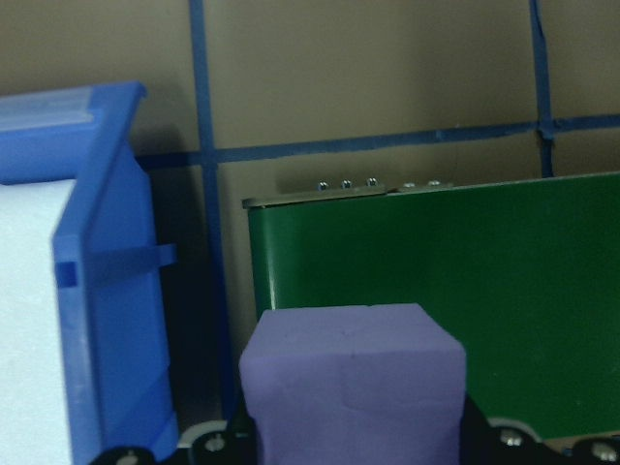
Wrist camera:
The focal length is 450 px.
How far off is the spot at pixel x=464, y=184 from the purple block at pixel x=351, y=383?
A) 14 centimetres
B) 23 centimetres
B) 23 centimetres
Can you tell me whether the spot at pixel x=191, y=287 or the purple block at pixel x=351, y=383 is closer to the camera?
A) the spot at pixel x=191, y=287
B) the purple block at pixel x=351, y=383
B) the purple block at pixel x=351, y=383
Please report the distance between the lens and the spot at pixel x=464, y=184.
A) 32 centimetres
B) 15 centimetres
A) 32 centimetres
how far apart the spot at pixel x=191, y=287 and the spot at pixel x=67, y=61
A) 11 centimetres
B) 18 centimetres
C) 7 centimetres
B) 18 centimetres
